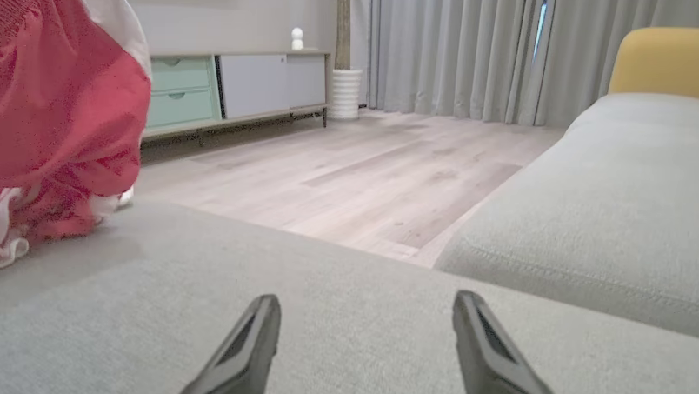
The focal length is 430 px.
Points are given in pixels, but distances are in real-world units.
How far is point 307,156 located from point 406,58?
190.4 cm

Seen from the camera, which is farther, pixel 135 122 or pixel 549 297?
pixel 549 297

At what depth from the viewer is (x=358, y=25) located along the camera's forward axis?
3.874 meters

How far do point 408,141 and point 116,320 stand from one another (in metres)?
2.541

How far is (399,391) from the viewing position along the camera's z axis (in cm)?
19.8

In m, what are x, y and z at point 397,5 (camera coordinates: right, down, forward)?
(0.397, -1.538, 3.788)

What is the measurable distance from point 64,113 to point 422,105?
368.3cm

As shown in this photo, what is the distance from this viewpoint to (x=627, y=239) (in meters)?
0.457

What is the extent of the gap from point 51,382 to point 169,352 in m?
0.058

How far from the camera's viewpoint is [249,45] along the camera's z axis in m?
2.946

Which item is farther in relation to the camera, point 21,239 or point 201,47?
point 201,47

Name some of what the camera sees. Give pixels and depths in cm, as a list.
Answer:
- garment (29,98): 32.2 cm

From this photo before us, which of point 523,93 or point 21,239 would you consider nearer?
point 21,239

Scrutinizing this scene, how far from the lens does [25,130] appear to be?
33.0 cm

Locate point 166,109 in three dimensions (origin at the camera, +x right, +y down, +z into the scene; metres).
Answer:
(-0.866, -0.407, 2.147)

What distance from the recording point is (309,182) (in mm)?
1900

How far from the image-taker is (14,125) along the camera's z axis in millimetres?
323

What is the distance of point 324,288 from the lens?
12.14 inches
